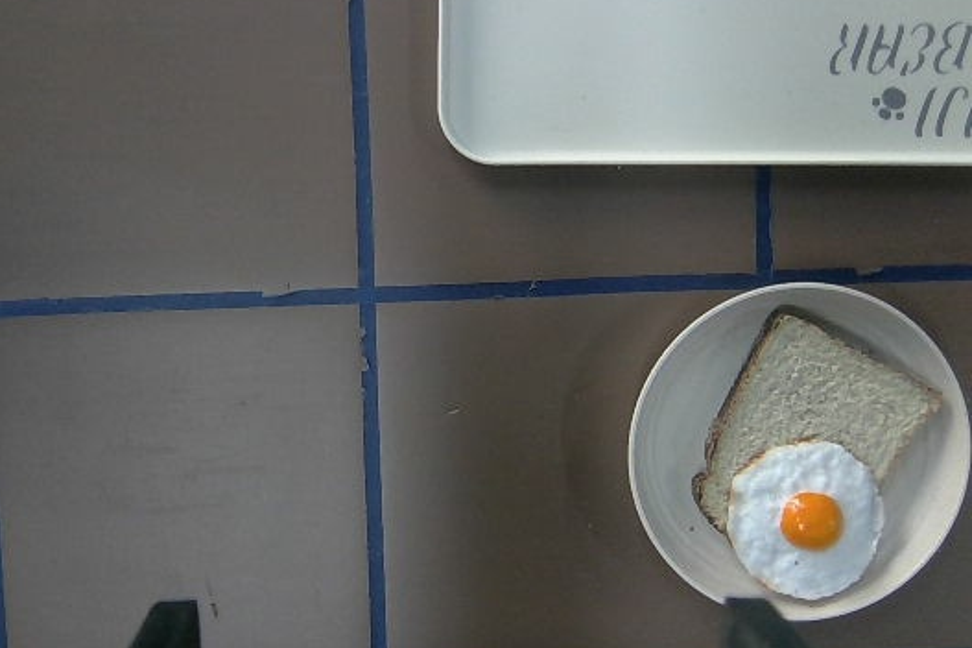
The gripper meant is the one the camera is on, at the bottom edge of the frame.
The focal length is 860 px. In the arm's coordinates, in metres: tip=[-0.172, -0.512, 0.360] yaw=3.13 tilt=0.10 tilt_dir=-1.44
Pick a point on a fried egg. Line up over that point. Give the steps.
Fried egg: at (806, 501)
Going straight down, the gripper lands at: (421, 400)
Error right in the image ≈ 0.218 m
Error up in the image ≈ -0.057 m
Image right, in the arm's axes = (cos(yaw), sin(yaw)) = (cos(3.13), sin(3.13)) = (-1.000, 0.012)
Image up, in the arm's axes = (-sin(yaw), cos(yaw)) = (-0.012, -1.000)
Move = error right · image right + error up · image up = 0.218 · (-1.000, 0.012) + (-0.057) · (-0.012, -1.000) = (-0.217, 0.060) m
Target = tip + move = (-0.172, -0.512) + (-0.217, 0.060) = (-0.389, -0.452) m
Length of the move = √((-0.217)² + 0.060²) = 0.225 m
Lined up before the move (within 0.02 m)? 0.225 ≥ 0.02, so no
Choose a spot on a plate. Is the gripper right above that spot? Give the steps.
Plate: at (683, 394)
Going straight down, the gripper lands at: (421, 400)
Error right in the image ≈ 0.157 m
Error up in the image ≈ 0.002 m
Image right, in the arm's axes = (cos(yaw), sin(yaw)) = (cos(3.13), sin(3.13)) = (-1.000, 0.012)
Image up, in the arm's axes = (-sin(yaw), cos(yaw)) = (-0.012, -1.000)
Move = error right · image right + error up · image up = 0.157 · (-1.000, 0.012) + 0.002 · (-0.012, -1.000) = (-0.157, 0.000) m
Target = tip + move = (-0.172, -0.512) + (-0.157, 0.000) = (-0.329, -0.512) m
Length of the move = √((-0.157)² + 0.000²) = 0.157 m
Lined up (within 0.02 m)? 0.157 ≥ 0.02, so no
